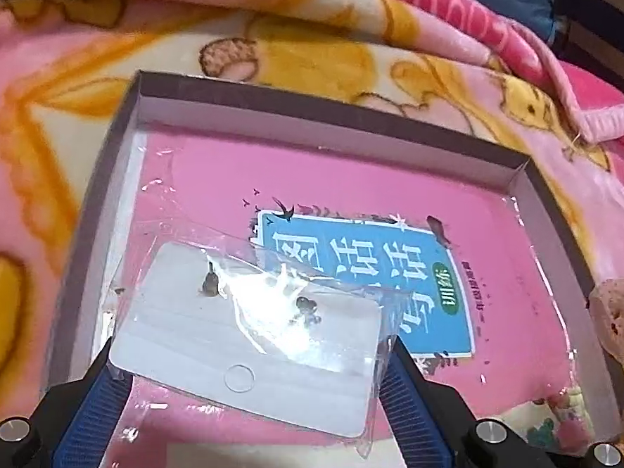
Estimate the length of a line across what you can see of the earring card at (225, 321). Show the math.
Physical size ≈ 6.3 cm
Endpoints: (133, 293), (379, 370)
Size in pixels = √((379 − 133)² + (370 − 293)²) = 258 px
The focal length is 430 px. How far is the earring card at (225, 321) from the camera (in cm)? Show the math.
Depth = focal length × physical size / size in pixels = 430 × 6.3 / 258 = 10.5 cm
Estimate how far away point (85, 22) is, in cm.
32.1
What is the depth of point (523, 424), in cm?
19.4
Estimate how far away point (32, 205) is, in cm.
21.1
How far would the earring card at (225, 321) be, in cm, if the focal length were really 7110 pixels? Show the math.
Depth = focal length × physical size / size in pixels = 7110 × 6.3 / 258 = 173.6 cm
